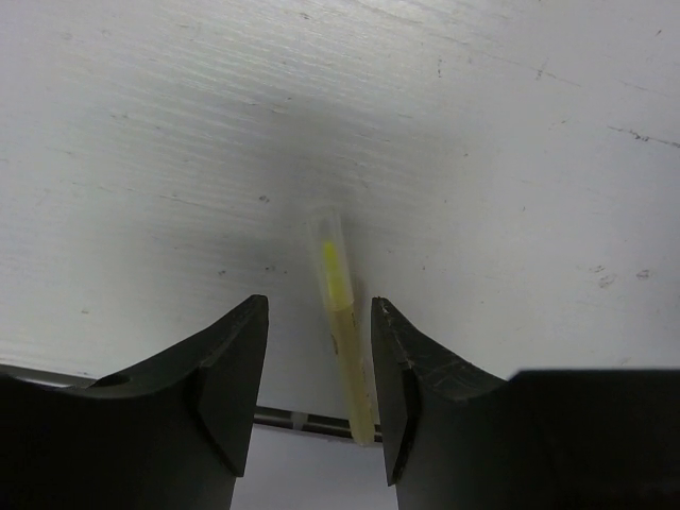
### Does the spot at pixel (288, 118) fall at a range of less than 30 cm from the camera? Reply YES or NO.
YES.

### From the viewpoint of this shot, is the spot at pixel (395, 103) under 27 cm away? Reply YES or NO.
YES.

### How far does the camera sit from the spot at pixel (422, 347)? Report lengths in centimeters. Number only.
9.5

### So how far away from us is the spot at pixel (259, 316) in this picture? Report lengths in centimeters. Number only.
13.9

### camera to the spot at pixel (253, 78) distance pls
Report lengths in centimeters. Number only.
13.1

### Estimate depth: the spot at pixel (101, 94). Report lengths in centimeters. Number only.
13.1

